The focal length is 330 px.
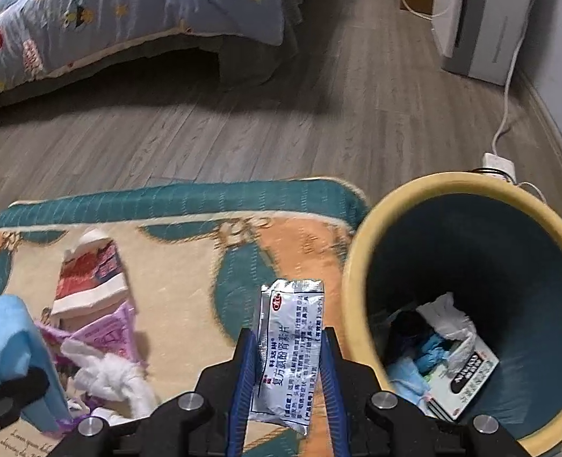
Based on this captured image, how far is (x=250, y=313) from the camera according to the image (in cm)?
25.6

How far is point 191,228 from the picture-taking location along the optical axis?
306mm

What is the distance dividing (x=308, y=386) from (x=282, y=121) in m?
0.742

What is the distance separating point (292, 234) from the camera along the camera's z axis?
0.287 m

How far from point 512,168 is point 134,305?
2.513ft

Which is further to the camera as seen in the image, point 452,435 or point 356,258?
point 356,258

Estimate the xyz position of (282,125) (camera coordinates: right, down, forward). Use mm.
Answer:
(4, -250, 770)

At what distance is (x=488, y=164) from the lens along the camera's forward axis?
0.617 m

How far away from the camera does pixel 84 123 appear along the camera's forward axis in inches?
36.11

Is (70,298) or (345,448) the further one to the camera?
(70,298)

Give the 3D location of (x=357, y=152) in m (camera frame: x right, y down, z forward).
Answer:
(0.165, -0.168, 0.696)

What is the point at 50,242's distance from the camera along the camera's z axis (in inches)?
12.94

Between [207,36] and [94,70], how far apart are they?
0.477m

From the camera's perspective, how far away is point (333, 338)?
0.108m

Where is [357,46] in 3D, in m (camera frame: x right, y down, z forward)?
(0.259, -0.642, 1.010)

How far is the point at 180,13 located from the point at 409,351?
858mm

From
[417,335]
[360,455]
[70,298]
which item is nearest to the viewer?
[360,455]

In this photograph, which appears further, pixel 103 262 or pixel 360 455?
pixel 103 262

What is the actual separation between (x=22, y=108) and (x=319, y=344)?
1.721 m

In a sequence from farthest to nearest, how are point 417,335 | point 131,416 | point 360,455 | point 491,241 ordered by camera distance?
point 417,335, point 491,241, point 131,416, point 360,455

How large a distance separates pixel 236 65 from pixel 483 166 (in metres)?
0.691

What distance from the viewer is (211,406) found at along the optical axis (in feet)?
0.244

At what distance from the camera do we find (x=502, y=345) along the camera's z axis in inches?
13.70
